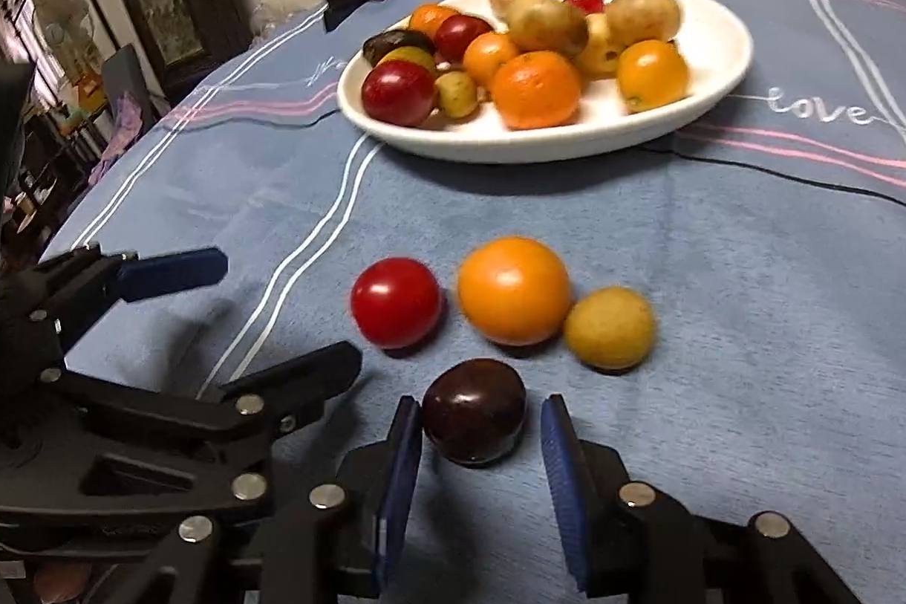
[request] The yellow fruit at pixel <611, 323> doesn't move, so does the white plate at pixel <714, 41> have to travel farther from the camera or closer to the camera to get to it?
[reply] closer
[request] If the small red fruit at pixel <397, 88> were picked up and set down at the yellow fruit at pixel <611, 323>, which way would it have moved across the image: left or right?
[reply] right
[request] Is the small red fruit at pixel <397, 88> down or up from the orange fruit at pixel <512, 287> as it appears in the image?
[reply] up
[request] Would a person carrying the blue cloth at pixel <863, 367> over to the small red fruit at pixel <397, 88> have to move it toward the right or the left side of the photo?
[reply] left
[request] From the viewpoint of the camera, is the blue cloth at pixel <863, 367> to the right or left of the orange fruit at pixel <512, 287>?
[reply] right
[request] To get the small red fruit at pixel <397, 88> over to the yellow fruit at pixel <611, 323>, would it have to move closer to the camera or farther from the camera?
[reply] closer
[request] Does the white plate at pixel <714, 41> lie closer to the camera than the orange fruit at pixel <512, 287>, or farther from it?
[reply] farther
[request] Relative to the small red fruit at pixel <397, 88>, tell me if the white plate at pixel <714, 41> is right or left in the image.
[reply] right
